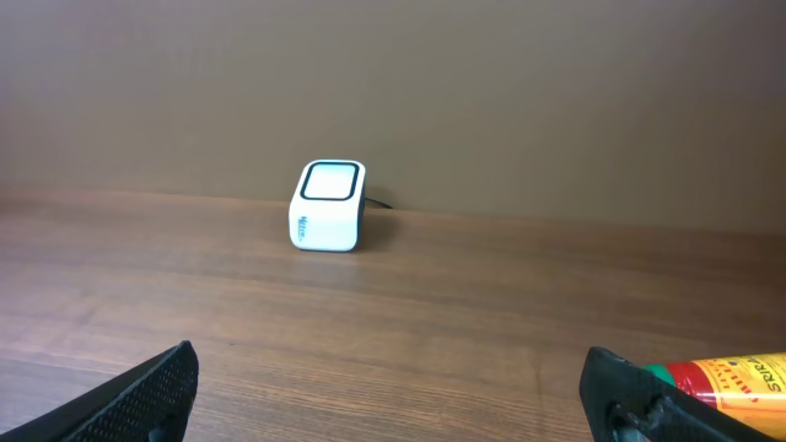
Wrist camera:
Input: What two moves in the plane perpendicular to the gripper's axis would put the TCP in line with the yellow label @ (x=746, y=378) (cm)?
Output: 24.0 right, 13.7 down
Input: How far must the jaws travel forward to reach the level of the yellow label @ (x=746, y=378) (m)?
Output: 0.128
